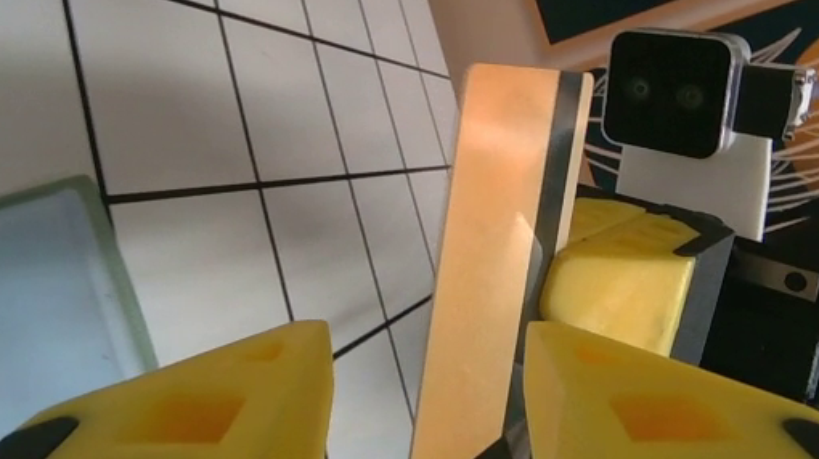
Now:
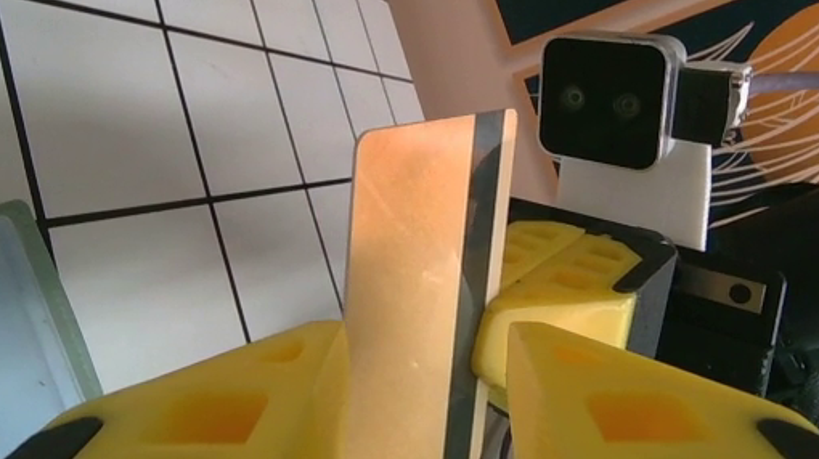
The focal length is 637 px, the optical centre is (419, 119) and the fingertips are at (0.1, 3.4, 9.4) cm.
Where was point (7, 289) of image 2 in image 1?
[73, 262]
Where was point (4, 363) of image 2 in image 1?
[70, 334]
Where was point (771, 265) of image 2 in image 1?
out of view
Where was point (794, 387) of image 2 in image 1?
out of view
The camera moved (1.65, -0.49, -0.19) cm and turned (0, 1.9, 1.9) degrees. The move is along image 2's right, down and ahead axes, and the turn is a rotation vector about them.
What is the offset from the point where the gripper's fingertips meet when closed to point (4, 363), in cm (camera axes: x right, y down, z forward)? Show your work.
In image 1: (70, 334)
Lens distortion: small
Corrected for the turn = (70, 334) rotated by (0, -1.9, -1.9) degrees = (50, 350)
Parallax in x = 50 - 4 = 46 px
Pixels from centre = 50 - 419 = -369 px
Depth = (focal length · move right - pixels from centre · move ahead) / parallax = (637 · 1.65 - (-369) · (-0.19)) / 46 = (1051.05 - 70.11) / 46 = 980.94 / 46 = 21.3 cm
Right of the camera ≈ -14.1 cm
Down from the camera ≈ 8.3 cm
From the fingertips = (right, down, depth) - fingertips = (-14.1, 8.3, 21.3) - (0.1, 3.4, 9.4) = (-14.2, 4.9, 11.9) cm
Would the fingertips close on that exact spot? no
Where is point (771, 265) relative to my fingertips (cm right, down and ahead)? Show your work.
In image 1: out of view, so can't triangulate
Depth by eye ≈ 24.3 cm
Right of the camera ≈ 13.6 cm
Down from the camera ≈ 5.6 cm
From the fingertips = (right, down, depth) - fingertips = (13.6, 5.6, 24.3) - (0.1, 3.4, 9.4) = (13.5, 2.2, 14.9) cm
Would the fingertips close on that exact spot? no
